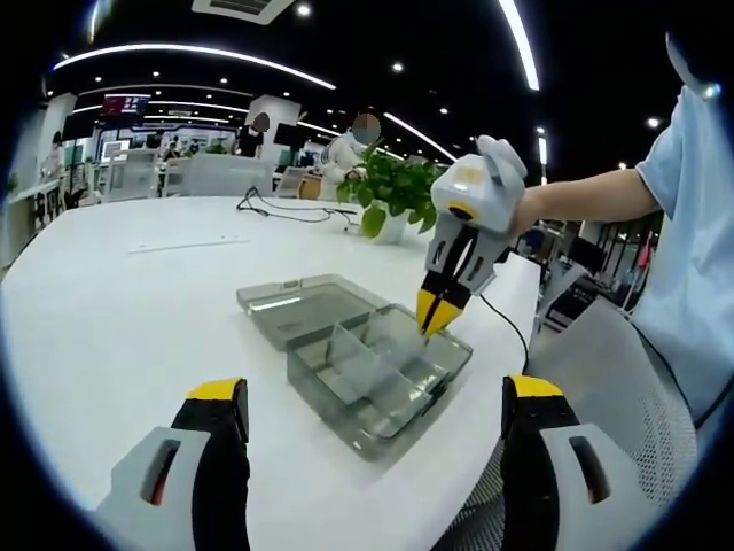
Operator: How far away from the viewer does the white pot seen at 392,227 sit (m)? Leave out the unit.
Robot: 0.741
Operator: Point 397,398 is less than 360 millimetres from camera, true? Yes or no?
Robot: Yes
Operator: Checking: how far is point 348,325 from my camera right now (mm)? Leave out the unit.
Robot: 247
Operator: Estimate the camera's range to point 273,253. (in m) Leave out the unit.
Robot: 0.464
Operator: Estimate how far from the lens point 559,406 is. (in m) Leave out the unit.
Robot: 0.064
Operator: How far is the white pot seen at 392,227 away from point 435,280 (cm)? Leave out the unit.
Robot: 52.0
